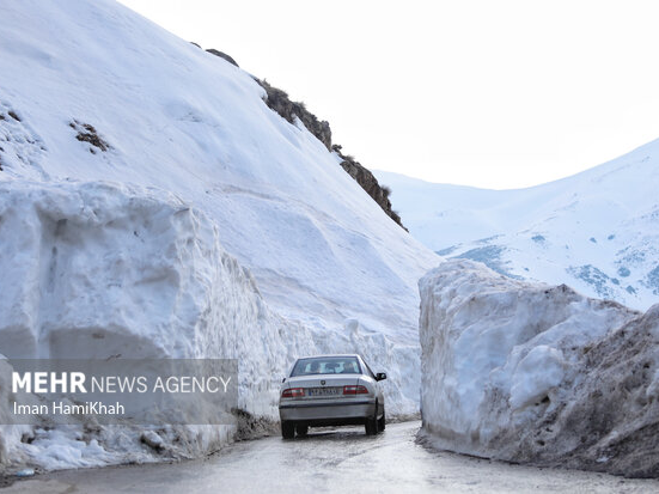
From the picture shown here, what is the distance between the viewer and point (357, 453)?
11.6 metres

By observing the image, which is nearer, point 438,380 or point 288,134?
point 438,380

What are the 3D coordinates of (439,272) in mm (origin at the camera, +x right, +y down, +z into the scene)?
(1953, 446, 16974)

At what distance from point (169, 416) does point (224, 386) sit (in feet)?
9.49

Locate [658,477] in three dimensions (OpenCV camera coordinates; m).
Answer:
(2.67, 1.87, 7.72)

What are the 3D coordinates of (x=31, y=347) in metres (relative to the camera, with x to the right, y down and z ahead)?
(-3.51, 1.18, 11.35)

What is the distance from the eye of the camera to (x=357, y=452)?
11793 mm

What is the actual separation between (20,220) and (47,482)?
4210mm

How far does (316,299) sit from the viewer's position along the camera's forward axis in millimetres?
32572

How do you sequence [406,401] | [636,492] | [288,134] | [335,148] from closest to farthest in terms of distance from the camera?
1. [636,492]
2. [406,401]
3. [288,134]
4. [335,148]

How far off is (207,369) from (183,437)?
221cm

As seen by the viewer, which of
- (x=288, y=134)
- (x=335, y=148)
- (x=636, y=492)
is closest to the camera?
(x=636, y=492)

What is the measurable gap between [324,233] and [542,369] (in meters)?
27.9

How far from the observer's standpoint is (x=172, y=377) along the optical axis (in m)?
12.4

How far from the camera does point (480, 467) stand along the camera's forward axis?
9.60 meters

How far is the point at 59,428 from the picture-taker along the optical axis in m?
10.6

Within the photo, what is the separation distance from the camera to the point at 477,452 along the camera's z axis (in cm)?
1097

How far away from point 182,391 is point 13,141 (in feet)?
57.9

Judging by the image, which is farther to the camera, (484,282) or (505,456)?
(484,282)

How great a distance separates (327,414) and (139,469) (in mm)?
4708

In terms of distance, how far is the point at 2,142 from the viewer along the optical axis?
26.8m

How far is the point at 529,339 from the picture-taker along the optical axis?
11817mm

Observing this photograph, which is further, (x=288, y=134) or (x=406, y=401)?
(x=288, y=134)
